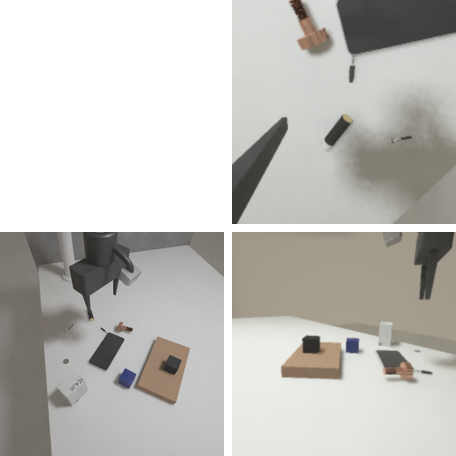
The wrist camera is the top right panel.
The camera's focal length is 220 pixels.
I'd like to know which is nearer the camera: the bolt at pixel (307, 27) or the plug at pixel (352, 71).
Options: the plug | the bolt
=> the bolt
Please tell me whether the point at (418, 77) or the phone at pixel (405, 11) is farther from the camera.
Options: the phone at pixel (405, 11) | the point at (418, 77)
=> the point at (418, 77)
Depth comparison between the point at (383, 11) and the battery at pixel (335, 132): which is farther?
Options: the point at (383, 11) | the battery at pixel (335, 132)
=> the battery at pixel (335, 132)
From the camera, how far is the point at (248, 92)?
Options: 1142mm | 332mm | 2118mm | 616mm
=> 332mm
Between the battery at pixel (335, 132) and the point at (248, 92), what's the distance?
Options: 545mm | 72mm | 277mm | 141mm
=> 141mm
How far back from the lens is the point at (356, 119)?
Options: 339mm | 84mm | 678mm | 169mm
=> 339mm
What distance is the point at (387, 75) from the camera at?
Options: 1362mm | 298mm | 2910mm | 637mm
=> 298mm
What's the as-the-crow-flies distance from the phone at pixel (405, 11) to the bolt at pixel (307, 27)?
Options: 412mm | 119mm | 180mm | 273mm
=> 119mm
